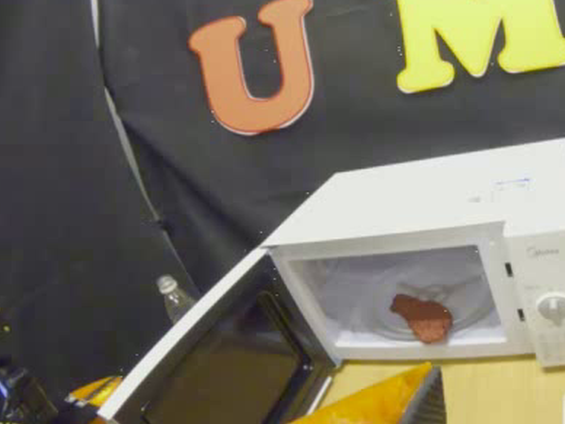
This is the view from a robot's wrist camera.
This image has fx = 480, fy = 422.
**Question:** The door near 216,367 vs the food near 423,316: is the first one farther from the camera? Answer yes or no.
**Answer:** No.

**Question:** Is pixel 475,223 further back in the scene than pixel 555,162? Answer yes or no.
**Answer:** No.

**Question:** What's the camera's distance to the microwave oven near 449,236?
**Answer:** By my estimate, the microwave oven near 449,236 is 493 millimeters from the camera.

